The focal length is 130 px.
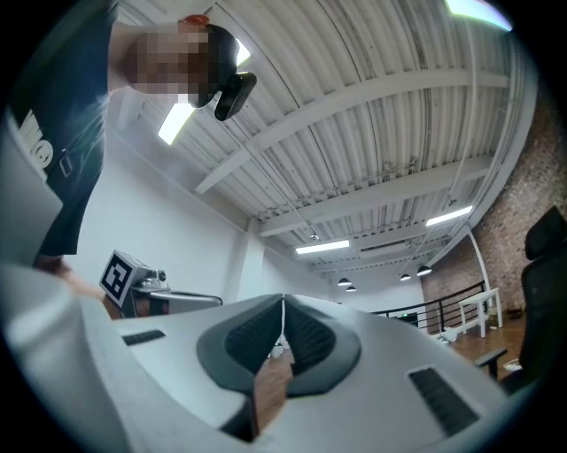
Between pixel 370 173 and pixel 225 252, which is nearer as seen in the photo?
pixel 370 173

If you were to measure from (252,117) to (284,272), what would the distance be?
386.6 cm

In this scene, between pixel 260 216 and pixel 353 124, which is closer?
pixel 353 124

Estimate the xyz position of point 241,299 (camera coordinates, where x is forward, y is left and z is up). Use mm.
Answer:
(2234, 784, -1386)

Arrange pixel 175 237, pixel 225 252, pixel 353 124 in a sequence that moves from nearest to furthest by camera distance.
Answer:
1. pixel 353 124
2. pixel 175 237
3. pixel 225 252

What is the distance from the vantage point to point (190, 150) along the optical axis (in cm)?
176.1

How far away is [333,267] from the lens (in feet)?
16.486

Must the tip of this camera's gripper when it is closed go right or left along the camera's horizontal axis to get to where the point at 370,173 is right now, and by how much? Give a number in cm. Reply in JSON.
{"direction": "right", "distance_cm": 144.2}

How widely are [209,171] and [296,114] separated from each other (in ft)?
5.796

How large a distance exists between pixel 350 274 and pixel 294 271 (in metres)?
3.187

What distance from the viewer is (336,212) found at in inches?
88.70

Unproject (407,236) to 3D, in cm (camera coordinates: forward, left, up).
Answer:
(287.7, -336.0, -32.0)

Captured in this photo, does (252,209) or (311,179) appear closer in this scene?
(311,179)

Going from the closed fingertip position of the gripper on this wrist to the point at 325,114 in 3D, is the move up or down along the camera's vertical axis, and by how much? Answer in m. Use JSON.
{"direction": "up", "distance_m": 1.150}

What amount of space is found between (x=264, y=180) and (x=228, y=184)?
2.397 ft

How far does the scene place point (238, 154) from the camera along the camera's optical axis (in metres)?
1.500

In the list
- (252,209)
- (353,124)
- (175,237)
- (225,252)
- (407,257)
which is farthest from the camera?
(407,257)

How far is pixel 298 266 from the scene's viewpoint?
4.762 meters

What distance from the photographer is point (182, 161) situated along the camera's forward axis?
1.929 meters

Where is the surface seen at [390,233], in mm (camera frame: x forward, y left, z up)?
(3182, -2997, -230)

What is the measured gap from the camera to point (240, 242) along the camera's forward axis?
2.887 metres

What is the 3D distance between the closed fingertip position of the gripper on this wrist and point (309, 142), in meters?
1.948

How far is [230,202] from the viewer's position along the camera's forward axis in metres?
2.810

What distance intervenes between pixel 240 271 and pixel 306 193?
1.956 meters

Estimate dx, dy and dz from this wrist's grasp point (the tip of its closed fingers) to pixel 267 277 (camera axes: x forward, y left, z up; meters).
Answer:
(3.227, 0.426, -1.315)

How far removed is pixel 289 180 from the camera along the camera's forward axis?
221.1 cm

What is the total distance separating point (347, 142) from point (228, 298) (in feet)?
10.733
